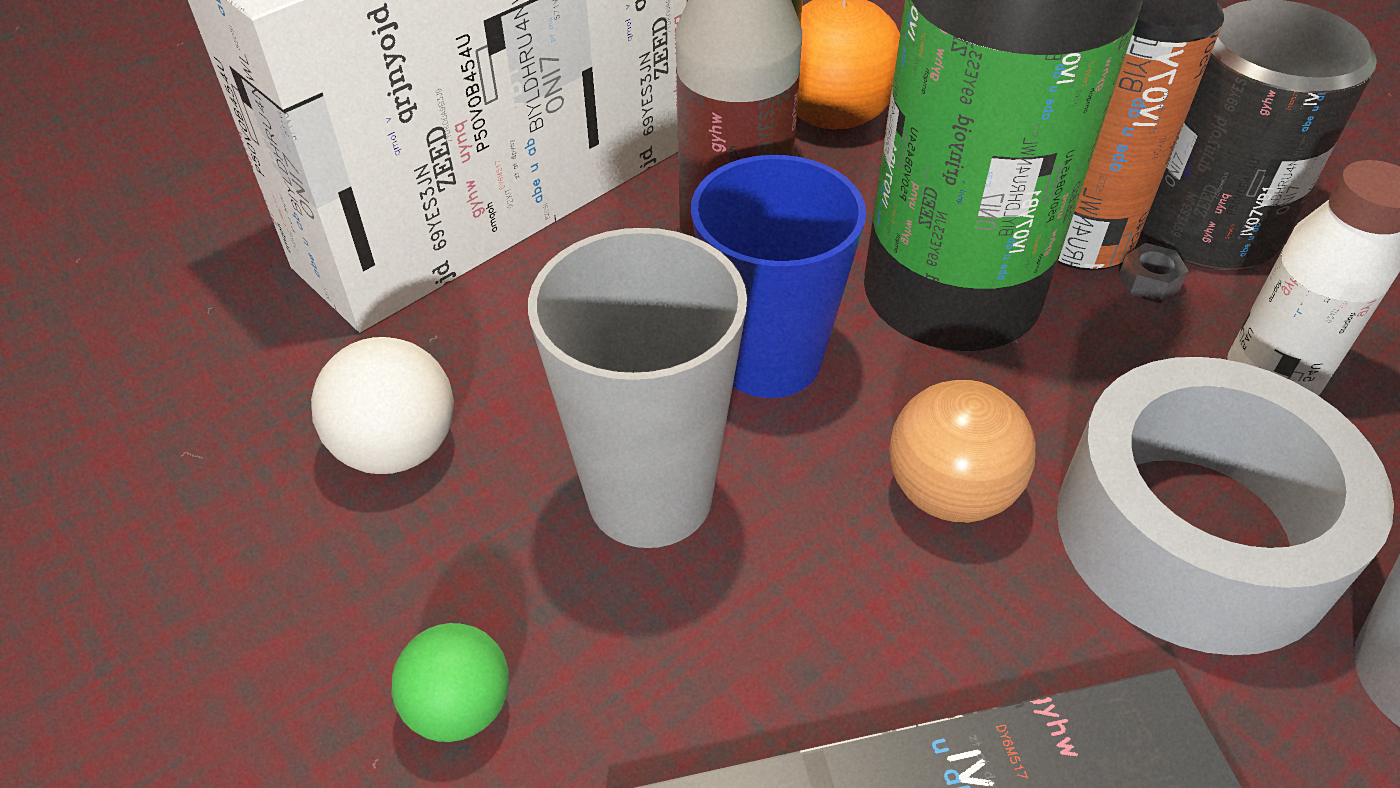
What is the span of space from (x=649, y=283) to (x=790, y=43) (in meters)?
0.130

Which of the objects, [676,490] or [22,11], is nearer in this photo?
[676,490]

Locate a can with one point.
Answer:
[1258,132]

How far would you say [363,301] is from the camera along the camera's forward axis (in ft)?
1.655

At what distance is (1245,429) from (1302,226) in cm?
8.8

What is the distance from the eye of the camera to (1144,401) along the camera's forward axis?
42.1 centimetres

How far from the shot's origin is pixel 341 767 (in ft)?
1.228

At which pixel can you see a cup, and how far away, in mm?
(641, 417), 358 mm

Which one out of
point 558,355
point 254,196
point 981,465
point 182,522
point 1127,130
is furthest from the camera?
point 254,196

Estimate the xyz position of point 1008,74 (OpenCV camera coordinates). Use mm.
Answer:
(114, -118, 397)

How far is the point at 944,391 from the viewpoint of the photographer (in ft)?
1.369

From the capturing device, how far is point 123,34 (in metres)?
0.695

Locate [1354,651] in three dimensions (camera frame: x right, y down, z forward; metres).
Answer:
(0.244, 0.096, 0.401)

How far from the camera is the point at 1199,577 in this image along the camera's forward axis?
1.226ft

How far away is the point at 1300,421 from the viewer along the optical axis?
415 mm

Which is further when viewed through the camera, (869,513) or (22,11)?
(22,11)

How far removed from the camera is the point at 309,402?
1.593 ft

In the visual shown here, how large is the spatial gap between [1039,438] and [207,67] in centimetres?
54.4

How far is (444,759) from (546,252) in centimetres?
26.7
